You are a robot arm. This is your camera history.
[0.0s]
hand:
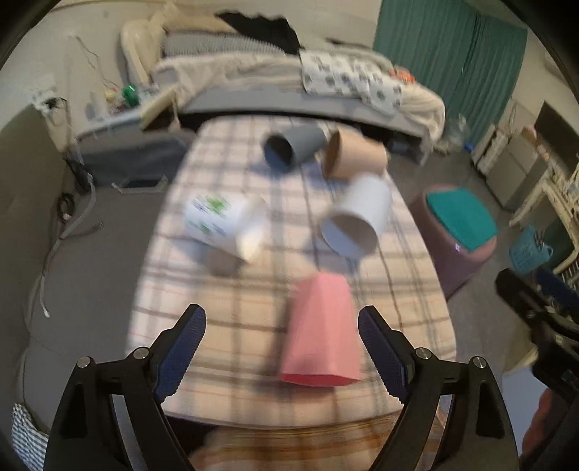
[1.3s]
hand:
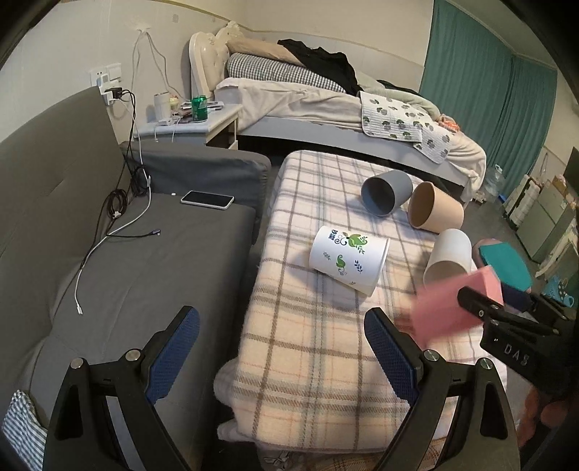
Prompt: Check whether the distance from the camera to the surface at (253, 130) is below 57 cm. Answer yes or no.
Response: no

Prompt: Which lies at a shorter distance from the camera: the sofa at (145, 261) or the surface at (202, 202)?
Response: the sofa at (145, 261)

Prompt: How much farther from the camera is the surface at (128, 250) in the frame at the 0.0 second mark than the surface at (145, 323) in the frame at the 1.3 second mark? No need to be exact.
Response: 8 cm

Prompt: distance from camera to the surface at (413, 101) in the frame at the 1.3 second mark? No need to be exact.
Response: 121 cm

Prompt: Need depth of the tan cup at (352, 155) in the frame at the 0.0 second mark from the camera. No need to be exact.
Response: 30 cm

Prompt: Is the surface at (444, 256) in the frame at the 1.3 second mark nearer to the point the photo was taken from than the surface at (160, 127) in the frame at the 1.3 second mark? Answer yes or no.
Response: yes

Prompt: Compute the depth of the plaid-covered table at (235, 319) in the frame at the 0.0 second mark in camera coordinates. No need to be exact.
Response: 22 cm

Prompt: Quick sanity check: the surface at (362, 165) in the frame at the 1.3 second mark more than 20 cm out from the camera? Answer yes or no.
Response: yes

